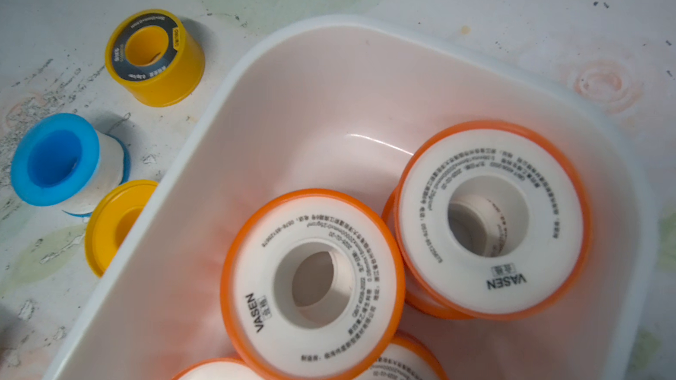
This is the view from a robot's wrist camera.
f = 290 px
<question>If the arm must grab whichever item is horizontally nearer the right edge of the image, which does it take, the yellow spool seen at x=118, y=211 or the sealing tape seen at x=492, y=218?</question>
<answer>the sealing tape</answer>
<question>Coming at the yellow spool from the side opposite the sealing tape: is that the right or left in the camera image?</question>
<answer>left</answer>
